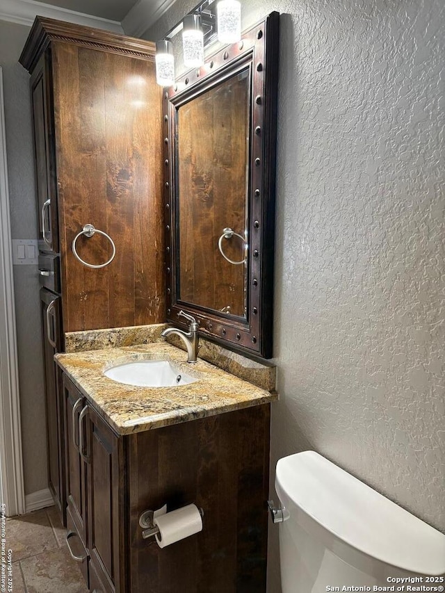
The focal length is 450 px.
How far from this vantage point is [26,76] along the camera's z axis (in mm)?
2086

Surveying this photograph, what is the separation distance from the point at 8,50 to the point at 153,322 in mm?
1408

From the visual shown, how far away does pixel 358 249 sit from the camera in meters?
1.07

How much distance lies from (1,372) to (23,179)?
0.93 m

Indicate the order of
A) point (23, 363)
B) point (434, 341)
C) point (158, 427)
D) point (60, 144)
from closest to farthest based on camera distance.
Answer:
point (434, 341), point (158, 427), point (60, 144), point (23, 363)

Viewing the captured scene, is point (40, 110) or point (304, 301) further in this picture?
point (40, 110)

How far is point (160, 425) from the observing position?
1188mm

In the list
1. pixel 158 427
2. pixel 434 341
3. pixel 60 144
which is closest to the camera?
pixel 434 341

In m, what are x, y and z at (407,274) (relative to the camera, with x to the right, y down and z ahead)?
(0.39, -0.05, 0.95)

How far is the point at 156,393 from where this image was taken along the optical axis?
4.52 feet

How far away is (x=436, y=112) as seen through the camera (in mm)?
872

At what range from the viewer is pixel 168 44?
1710 millimetres

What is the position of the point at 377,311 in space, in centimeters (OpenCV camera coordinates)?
(36, 4, 103)

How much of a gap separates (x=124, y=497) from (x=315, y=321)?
0.71m

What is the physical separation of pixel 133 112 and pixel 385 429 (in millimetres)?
1560

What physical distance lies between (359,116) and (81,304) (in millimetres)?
1310

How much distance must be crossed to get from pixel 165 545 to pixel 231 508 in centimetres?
28

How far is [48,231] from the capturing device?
1927 millimetres

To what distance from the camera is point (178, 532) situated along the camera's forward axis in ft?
3.89

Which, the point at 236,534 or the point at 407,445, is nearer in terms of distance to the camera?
the point at 407,445

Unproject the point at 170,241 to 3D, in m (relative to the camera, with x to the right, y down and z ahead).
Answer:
(-0.23, -0.24, 1.95)

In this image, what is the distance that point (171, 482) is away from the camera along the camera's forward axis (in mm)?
1259

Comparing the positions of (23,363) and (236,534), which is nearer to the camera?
(236,534)
